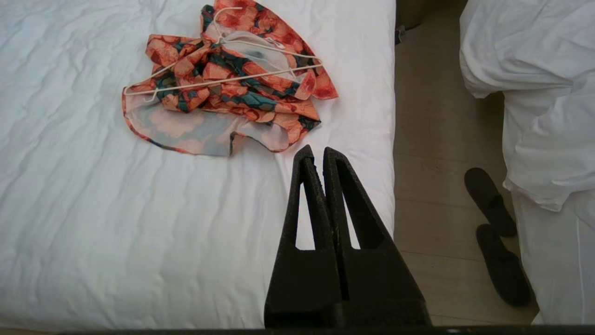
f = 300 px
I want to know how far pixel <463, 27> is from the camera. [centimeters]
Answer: 104.9 cm
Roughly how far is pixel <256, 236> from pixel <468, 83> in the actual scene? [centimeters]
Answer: 98.6 cm
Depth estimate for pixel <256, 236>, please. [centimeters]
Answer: 51.1 cm
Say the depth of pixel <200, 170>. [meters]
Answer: 0.556 m
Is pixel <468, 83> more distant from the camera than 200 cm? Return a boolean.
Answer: false
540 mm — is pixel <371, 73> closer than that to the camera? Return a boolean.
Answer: false
